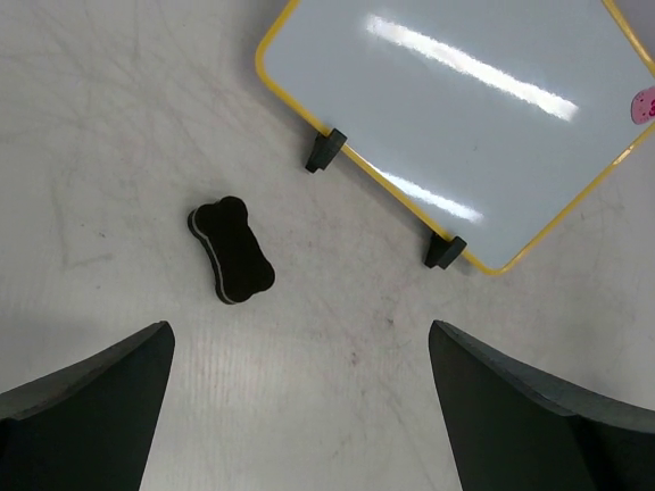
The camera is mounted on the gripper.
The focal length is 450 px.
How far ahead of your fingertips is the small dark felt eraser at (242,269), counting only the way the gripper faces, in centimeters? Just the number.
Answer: 11.7
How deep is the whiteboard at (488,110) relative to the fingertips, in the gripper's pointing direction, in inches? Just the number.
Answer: 9.8
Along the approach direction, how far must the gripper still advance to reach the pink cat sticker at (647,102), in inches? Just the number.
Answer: 10.4
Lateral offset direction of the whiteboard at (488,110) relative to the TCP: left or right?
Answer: right
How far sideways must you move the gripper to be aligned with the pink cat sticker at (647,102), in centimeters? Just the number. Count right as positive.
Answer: +28.5
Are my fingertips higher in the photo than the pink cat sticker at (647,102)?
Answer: no
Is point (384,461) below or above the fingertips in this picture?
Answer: below
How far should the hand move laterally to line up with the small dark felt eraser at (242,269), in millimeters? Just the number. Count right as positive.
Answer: -41
